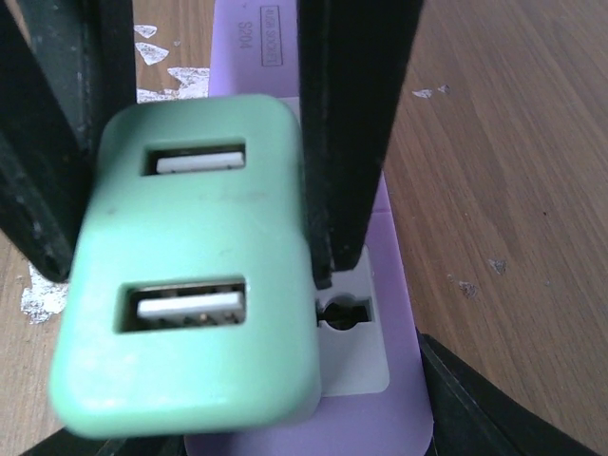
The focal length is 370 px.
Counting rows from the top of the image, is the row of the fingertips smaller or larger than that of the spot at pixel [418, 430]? Smaller
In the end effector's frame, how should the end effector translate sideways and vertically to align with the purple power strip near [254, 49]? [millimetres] Left: 18 mm; up: 71 mm
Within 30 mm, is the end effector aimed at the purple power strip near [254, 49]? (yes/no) No
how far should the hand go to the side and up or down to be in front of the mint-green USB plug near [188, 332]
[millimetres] Left: 11 mm; up: 48 mm
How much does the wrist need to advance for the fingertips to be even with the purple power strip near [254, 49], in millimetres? 67 mm
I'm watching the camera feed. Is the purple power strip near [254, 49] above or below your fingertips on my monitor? Above
